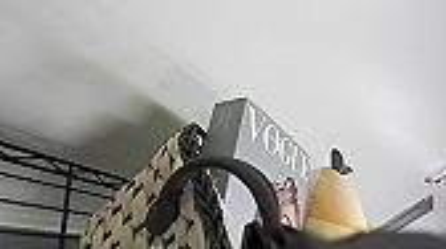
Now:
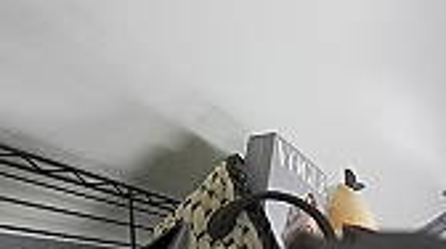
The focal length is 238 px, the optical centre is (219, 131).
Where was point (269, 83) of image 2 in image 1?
[249, 45]
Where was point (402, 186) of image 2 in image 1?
[387, 173]
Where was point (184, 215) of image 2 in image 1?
[123, 202]
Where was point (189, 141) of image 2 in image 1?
[151, 113]
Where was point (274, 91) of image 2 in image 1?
[255, 55]
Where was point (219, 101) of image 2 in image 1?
[186, 64]
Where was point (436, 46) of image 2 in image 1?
[442, 14]
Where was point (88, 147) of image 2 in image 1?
[14, 112]
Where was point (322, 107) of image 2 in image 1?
[310, 80]
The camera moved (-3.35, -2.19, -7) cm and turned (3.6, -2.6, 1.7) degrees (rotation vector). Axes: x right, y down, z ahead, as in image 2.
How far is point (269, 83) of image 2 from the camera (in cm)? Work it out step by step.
Same point in image 1: (249, 45)
Lens distortion: small
Corrected for the turn = (249, 45) rotated by (-3.6, 2.6, -1.7) degrees = (257, 60)
Disparity in y = 60 − 83 = -23 px
Pixels from centre = 60 − 131 = -71 px
Depth = (focal length × move down − pixels from centre × move ahead) ÷ disparity = (238 × (-2.19) − (-71) × (-7)) ÷ (-23) = (-521.22 − 497) ÷ (-23) = -1018.22 ÷ (-23) = 44.3 cm
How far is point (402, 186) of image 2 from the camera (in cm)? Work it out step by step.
Same point in image 1: (387, 173)
Lens distortion: small
Corrected for the turn = (387, 173) rotated by (-3.6, 2.6, -1.7) degrees = (408, 185)
Disparity in x = 408 − 402 = 6 px, too small to triangulate
Estimated depth ≈ 90.8 cm
